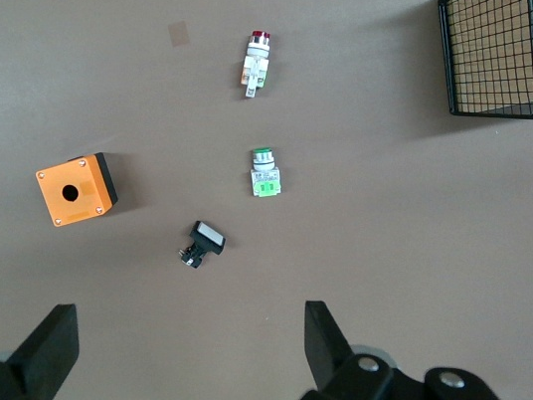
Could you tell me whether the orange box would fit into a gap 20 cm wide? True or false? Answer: True.
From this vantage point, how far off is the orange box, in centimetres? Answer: 49.0 cm.
